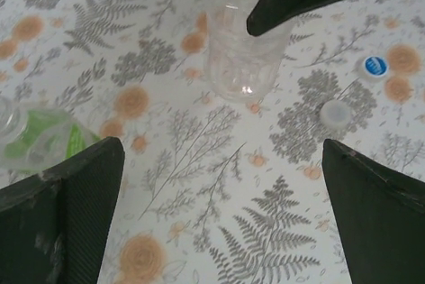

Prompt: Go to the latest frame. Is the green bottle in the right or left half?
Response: left

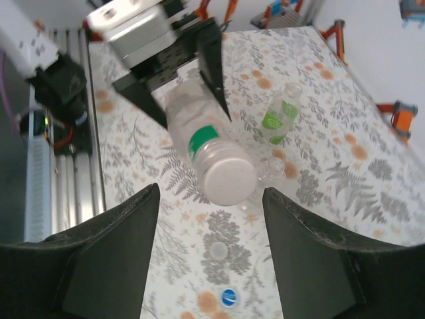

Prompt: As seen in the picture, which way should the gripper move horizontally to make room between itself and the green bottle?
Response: left

